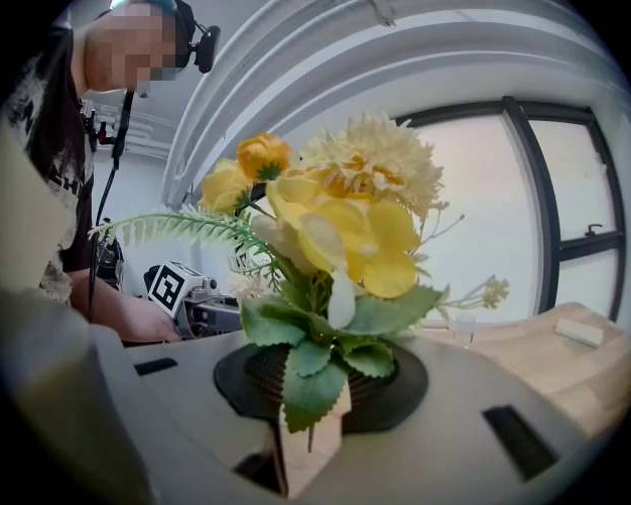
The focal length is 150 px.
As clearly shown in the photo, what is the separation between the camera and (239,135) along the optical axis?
3.064 feet

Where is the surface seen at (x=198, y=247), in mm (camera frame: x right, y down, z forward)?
(-1698, -62, 1894)

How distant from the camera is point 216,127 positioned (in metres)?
0.77

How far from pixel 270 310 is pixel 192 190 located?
2.55m

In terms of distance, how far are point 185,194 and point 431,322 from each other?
2.70m

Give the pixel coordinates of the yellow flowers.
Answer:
[337,225]

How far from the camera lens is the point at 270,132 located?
870 millimetres

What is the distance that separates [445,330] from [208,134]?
175.5 cm

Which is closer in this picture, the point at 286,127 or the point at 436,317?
the point at 436,317

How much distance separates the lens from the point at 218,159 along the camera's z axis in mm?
1184

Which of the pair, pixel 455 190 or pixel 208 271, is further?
pixel 208 271

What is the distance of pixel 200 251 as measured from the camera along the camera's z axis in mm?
1918

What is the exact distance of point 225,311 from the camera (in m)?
0.20

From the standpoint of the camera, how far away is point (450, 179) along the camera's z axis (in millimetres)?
603

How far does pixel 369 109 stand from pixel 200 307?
1045 millimetres

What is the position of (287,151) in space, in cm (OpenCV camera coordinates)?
(-2.0, -7.3, 9.7)

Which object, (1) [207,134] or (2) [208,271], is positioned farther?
(2) [208,271]

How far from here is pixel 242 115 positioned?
0.74 meters
